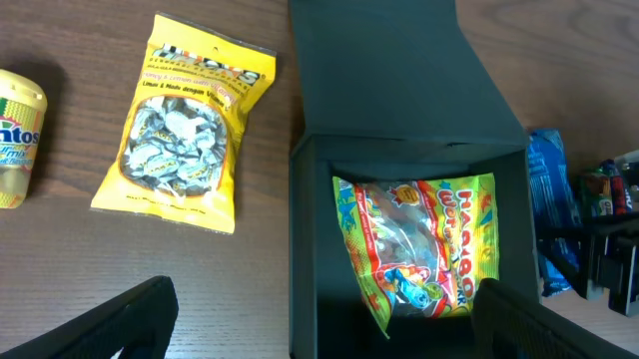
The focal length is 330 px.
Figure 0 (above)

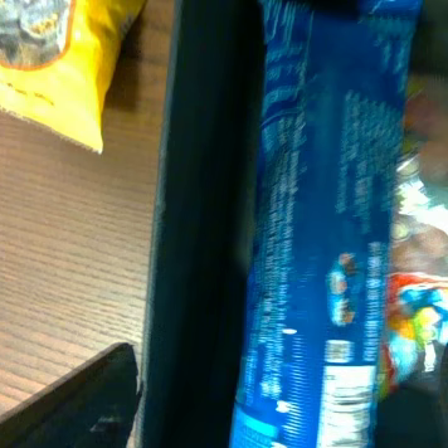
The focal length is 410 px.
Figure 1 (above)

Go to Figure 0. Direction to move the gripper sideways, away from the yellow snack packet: right.
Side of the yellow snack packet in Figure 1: left.
